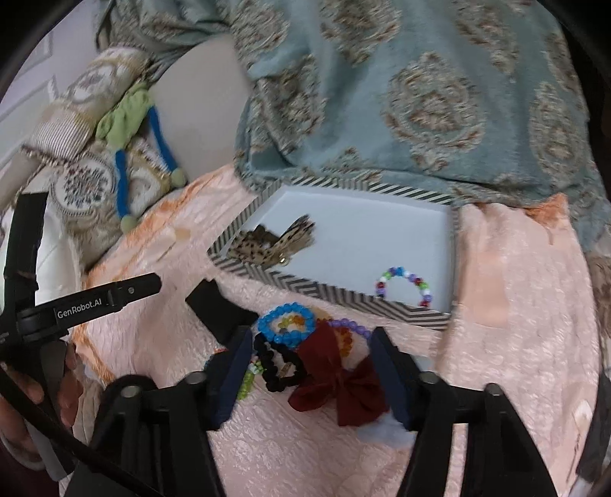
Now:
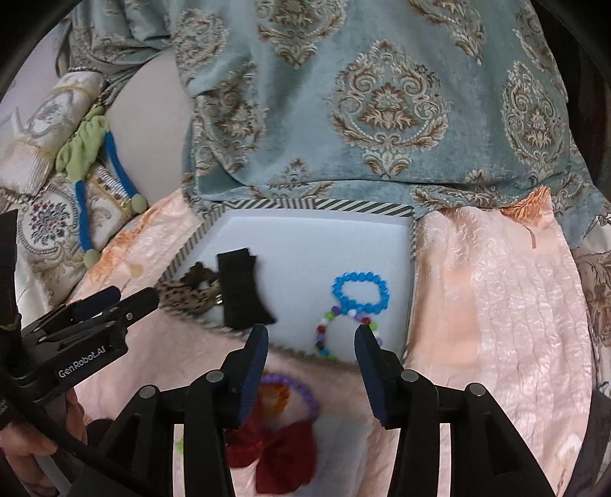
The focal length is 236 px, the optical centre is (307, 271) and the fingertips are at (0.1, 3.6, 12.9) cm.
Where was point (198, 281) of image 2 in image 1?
[262, 240]
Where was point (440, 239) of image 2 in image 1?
[475, 226]
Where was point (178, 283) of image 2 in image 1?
[251, 236]
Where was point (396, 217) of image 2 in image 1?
[438, 204]
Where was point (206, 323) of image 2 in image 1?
[275, 273]
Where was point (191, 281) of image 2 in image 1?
[257, 238]
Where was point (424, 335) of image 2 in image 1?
[465, 297]
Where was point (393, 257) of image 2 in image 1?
[436, 234]
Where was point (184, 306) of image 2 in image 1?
[251, 260]
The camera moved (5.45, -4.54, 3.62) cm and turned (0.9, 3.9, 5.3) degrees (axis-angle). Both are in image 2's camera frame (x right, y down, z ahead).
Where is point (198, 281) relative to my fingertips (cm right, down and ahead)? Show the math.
In image 1: (262, 240)
Lens distortion: too large to triangulate
Depth: about 30.5 cm
Right of the camera: about -15.2 cm
Down from the camera: about 1.3 cm
From the fingertips = (right, down, depth) - fingertips = (-15.2, 1.3, 30.5) - (0.1, 3.6, 12.9) = (-15.3, -2.3, 17.6) cm
Between the fingers? no
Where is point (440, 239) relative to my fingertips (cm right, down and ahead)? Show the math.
In image 1: (475, 226)
Lens distortion: too large to triangulate
Depth: about 26.5 cm
Right of the camera: about 17.0 cm
Down from the camera: about -4.1 cm
From the fingertips = (right, down, depth) - fingertips = (17.0, -4.1, 26.5) - (0.1, 3.6, 12.9) = (16.9, -7.7, 13.6) cm
Between the fingers? no
